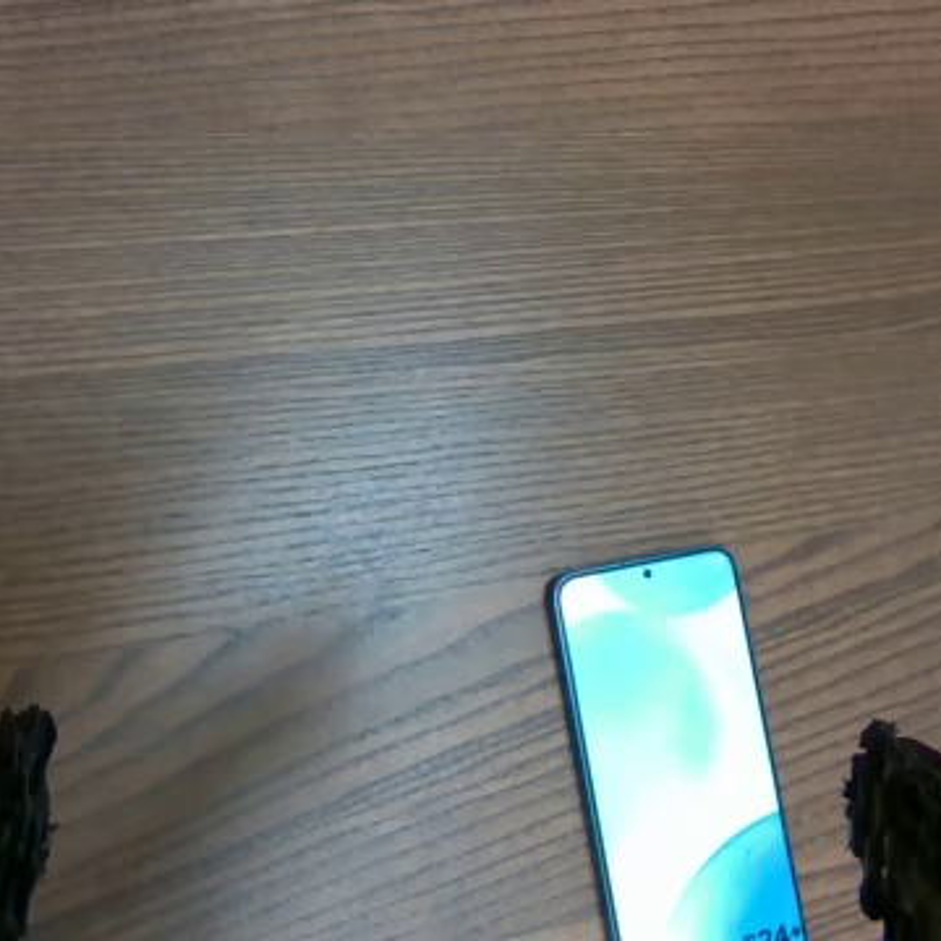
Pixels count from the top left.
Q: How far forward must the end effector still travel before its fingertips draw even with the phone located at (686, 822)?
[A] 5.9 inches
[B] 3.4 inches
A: A
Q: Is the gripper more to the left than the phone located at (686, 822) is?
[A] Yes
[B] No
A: A
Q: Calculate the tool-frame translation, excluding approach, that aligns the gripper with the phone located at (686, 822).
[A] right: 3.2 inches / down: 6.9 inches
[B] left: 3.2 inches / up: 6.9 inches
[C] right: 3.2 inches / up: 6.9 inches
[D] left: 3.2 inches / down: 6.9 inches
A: A
